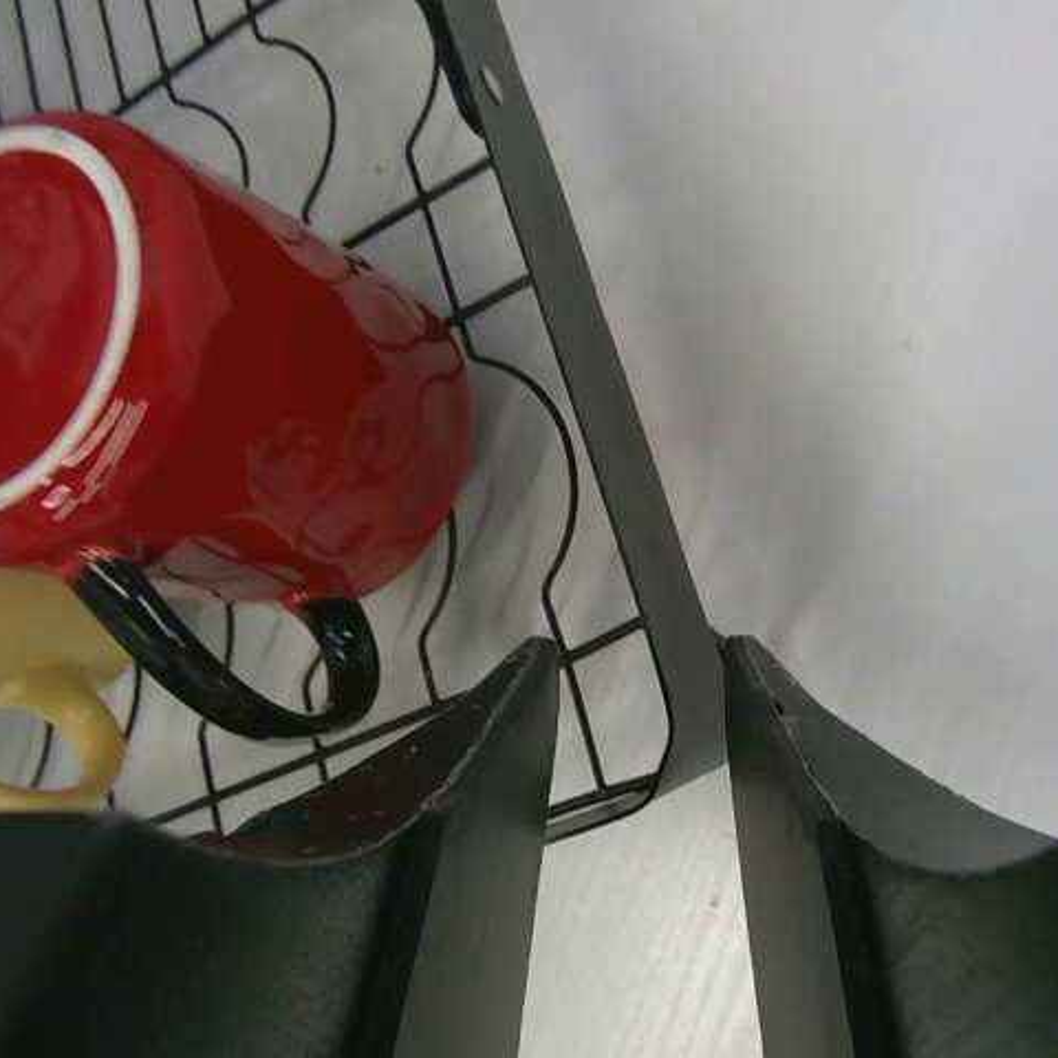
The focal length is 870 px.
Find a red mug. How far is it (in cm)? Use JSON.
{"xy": [208, 408], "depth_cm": 13.6}
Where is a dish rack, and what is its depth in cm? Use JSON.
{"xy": [380, 120], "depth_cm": 25.5}
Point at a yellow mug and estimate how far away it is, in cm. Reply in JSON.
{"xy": [31, 651], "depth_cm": 20.0}
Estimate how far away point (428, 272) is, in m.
0.246
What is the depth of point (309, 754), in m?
0.239
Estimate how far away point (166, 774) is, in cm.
25.1
